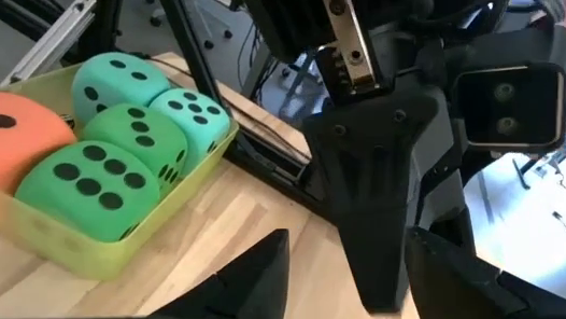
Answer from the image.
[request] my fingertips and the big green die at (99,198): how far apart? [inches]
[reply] ~9.4 inches
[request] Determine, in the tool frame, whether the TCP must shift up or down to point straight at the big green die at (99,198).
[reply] down
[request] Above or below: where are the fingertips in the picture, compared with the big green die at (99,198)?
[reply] below
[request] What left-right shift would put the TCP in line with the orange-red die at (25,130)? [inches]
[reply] left 9.8 inches
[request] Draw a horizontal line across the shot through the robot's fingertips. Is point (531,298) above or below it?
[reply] below
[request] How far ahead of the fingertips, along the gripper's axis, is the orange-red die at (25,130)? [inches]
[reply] ~7.1 inches
